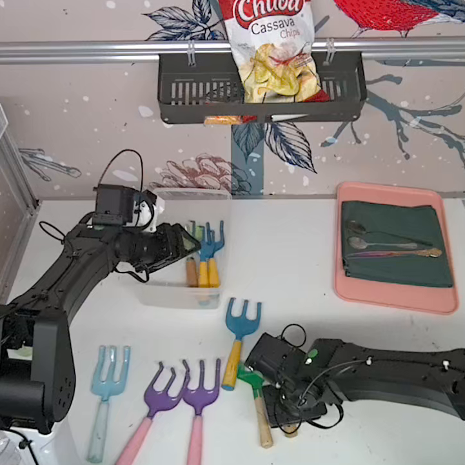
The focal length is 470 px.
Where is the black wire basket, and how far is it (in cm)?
(189, 86), 96.2 cm
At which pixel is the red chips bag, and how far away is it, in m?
(268, 9), 0.830 m
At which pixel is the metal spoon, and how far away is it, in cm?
(356, 242), 111.0 cm
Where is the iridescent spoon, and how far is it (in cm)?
(435, 251), 110.7 cm
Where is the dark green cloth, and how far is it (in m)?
(381, 243), 1.131 m
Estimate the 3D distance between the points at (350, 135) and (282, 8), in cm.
41.8
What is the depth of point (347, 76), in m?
0.954
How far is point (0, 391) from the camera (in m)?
0.503
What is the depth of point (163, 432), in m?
0.856
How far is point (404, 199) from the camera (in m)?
1.230
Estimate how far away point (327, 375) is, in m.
0.597
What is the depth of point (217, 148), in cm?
117.8
